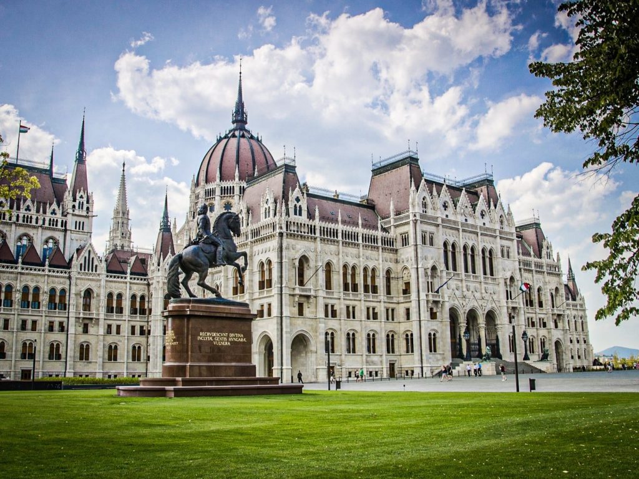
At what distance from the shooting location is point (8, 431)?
15539mm

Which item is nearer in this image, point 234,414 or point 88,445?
point 88,445

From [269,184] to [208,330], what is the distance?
4519cm

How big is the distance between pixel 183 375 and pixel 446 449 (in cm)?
2106

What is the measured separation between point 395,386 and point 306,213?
89.6 feet

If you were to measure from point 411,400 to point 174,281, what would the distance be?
14.7 m

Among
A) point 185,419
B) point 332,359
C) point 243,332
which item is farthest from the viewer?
point 332,359

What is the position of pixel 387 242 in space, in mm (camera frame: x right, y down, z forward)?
(8130, 334, 78000)

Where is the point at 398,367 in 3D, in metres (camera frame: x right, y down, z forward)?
(9.11, 14.81, 75.69)

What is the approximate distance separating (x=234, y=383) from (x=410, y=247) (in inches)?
1816

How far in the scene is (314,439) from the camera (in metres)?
14.8

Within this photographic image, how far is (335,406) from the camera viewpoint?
79.7 ft

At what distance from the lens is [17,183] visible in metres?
26.5

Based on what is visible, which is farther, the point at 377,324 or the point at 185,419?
the point at 377,324

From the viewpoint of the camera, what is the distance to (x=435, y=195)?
260 ft

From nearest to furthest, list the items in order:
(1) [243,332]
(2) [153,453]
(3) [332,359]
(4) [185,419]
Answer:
(2) [153,453] → (4) [185,419] → (1) [243,332] → (3) [332,359]

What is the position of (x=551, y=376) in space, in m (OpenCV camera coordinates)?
(22.80, 13.44, 64.31)

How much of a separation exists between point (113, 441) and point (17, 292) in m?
72.6

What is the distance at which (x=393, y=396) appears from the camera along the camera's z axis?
30.8 metres

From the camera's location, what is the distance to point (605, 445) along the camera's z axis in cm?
1316

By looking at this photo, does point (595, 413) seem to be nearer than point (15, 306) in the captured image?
Yes

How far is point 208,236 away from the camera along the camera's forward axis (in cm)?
3559

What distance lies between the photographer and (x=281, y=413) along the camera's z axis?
2088 centimetres
